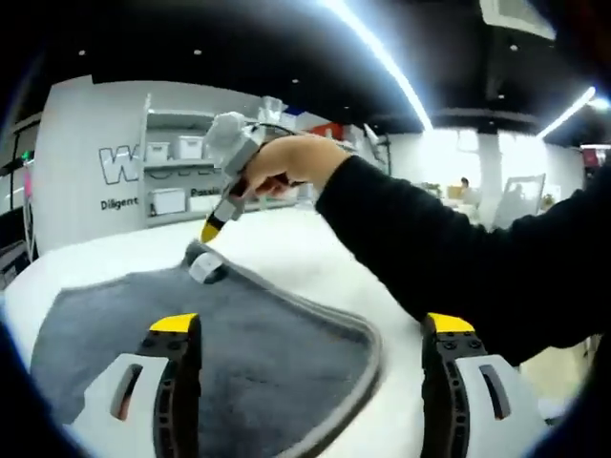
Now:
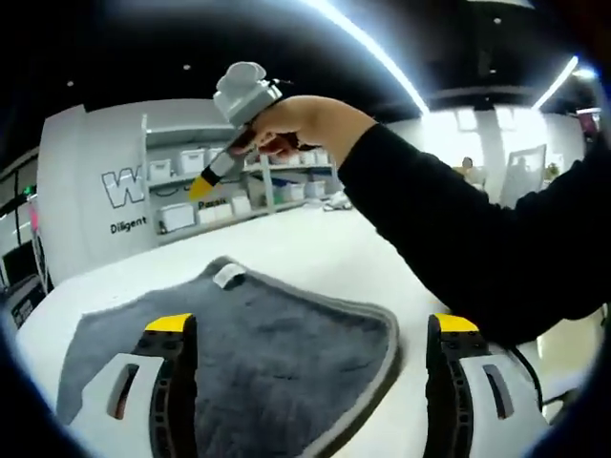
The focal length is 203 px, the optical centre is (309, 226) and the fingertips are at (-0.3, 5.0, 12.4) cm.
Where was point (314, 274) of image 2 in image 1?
[296, 274]
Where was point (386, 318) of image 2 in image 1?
[369, 330]
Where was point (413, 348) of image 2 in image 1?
[393, 366]
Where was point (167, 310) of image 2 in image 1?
[148, 296]
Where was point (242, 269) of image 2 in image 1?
[221, 261]
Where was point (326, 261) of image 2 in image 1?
[312, 265]
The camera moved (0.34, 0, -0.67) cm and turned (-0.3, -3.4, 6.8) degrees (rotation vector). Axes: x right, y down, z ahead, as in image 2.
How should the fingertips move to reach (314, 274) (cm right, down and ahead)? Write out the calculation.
In image 1: (296, 274)
Lens distortion: small
Corrected for the turn = (296, 274) rotated by (0.3, 3.4, -6.8) degrees = (314, 273)
Parallax in y = 273 − 274 = -1 px, too small to triangulate
Depth ≈ 32.1 cm
Right of the camera ≈ 0.9 cm
Down from the camera ≈ 7.7 cm
From the fingertips = (right, down, depth) − fingertips = (0.9, 7.7, 32.1) − (-0.3, 5.0, 12.4) = (1.2, 2.7, 19.7) cm
Between the fingers? no
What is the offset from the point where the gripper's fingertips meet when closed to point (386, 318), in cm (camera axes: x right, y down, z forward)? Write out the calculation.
In image 1: (369, 330)
Lens distortion: too large to triangulate
Depth ≈ 15.7 cm
Right of the camera ≈ 6.8 cm
Down from the camera ≈ 8.1 cm
From the fingertips = (right, down, depth) − fingertips = (6.8, 8.1, 15.7) − (-0.3, 5.0, 12.4) = (7.1, 3.1, 3.3) cm
Between the fingers? no
